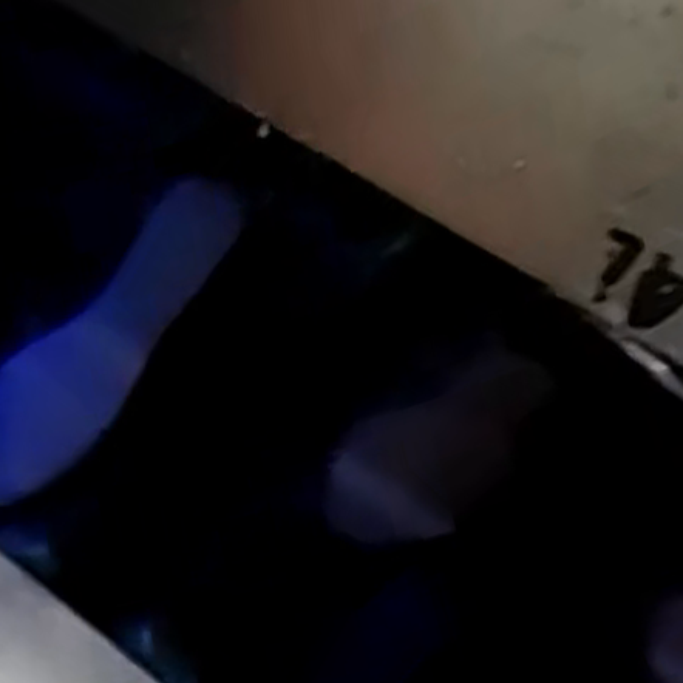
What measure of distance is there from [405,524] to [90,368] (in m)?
0.216

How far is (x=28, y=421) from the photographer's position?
0.631 meters

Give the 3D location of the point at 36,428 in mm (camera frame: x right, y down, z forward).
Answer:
(-176, 50, 629)

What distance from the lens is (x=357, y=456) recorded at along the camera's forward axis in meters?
0.552

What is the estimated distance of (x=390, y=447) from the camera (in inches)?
22.51

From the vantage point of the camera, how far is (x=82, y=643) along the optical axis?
0.517 m

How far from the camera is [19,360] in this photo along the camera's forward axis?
652 mm

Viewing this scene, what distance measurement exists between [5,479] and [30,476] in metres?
0.015

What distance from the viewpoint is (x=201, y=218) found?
652mm

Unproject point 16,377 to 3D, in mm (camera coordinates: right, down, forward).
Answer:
(-192, 21, 643)

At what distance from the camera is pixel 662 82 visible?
21.9 centimetres

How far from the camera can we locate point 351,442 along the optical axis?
0.560 meters

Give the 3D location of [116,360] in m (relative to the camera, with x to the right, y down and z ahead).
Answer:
(-0.131, 0.011, 0.642)

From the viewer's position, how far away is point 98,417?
0.631m
